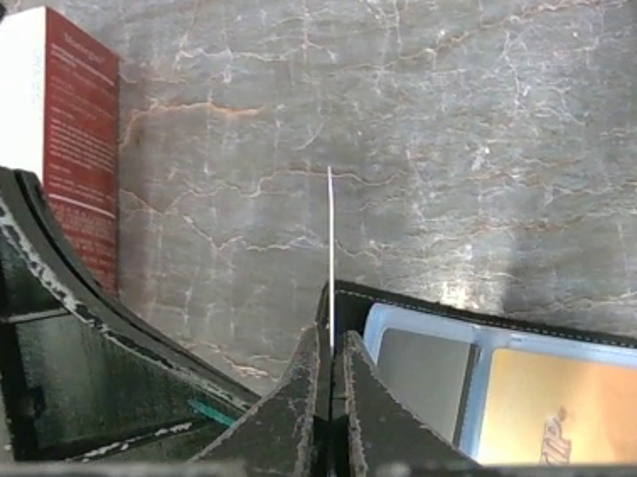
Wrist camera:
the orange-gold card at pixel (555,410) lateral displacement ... 3.1 inches right
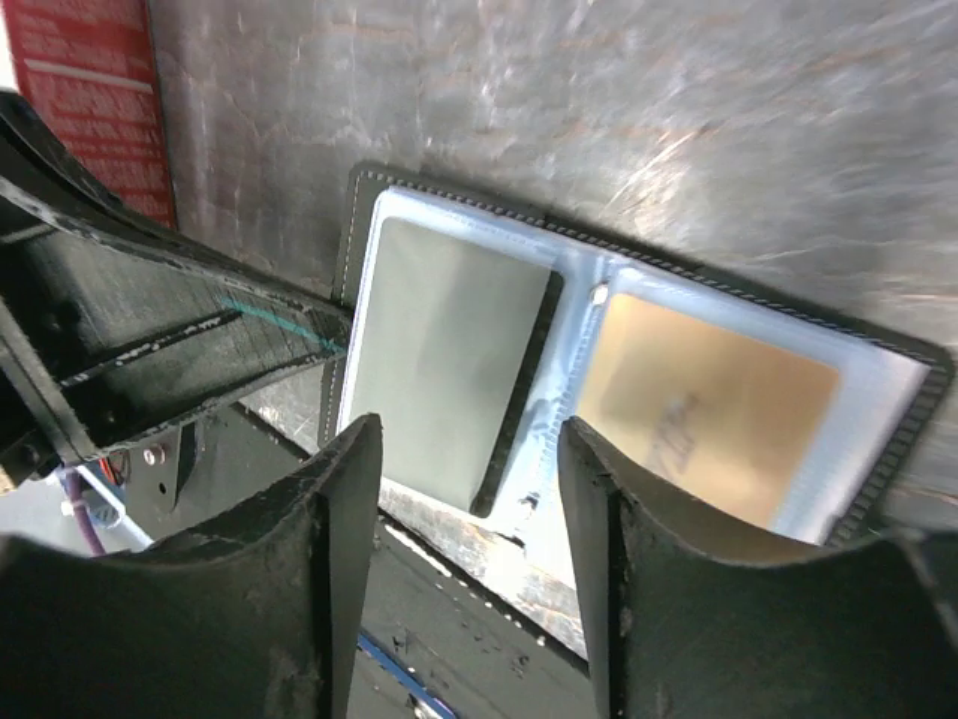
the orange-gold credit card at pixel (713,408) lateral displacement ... 2.4 inches right
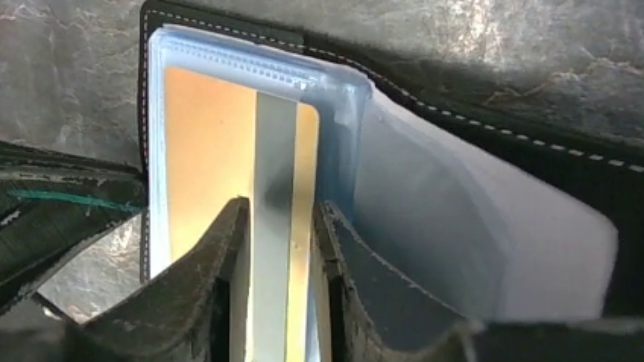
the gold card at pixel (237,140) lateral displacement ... 0.4 inches left
